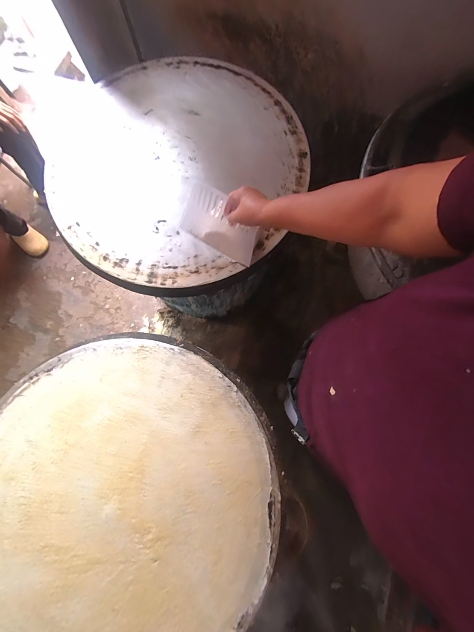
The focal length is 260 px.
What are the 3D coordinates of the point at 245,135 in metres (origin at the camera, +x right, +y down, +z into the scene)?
(0.020, -0.434, 0.615)

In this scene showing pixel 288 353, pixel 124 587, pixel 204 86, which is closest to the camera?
pixel 124 587

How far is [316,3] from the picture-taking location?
0.67 m

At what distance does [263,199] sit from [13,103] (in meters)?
2.21

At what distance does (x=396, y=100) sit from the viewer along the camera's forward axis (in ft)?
2.69

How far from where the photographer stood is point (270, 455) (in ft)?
1.67

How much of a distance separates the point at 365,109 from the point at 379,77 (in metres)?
0.11

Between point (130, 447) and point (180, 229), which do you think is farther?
point (180, 229)

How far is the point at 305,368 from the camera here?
0.43m

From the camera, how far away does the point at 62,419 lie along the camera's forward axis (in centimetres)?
51.9

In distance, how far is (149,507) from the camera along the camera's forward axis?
18.94 inches

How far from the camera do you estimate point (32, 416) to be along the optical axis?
1.710ft

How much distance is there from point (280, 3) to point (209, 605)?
1.41 meters

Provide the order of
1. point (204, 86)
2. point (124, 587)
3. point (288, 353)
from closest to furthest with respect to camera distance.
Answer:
point (124, 587), point (204, 86), point (288, 353)

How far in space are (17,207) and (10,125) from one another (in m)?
0.63

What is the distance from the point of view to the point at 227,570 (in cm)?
46.8

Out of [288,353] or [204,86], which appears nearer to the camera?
[204,86]

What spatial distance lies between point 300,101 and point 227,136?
1.726 feet

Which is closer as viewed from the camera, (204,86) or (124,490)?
(124,490)

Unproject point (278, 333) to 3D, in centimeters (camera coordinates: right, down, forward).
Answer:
(20.3, 8.7, 126.2)

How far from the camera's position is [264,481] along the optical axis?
1.646 feet

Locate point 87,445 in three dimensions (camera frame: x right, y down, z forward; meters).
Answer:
(-0.296, 0.256, 0.507)

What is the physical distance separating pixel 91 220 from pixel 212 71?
0.52 m
